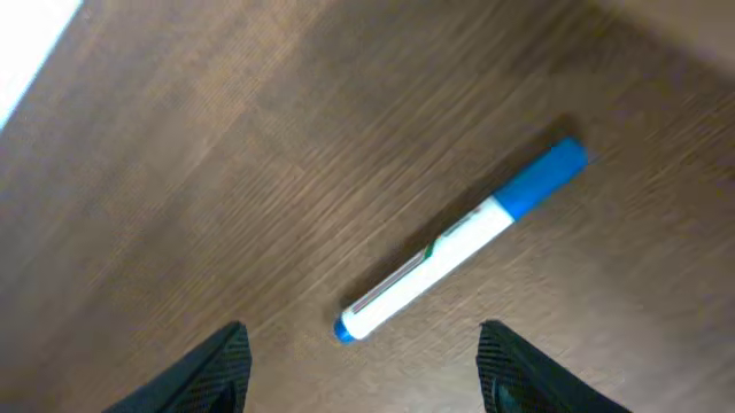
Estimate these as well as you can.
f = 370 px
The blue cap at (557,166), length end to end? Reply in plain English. Measured along its longest side, the blue cap at (557,166) is about 39 millimetres.
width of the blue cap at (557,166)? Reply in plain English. From the image, the width of the blue cap at (557,166) is estimated at 14 millimetres.
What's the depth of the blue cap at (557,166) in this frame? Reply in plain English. The blue cap at (557,166) appears at a camera distance of 154 millimetres.
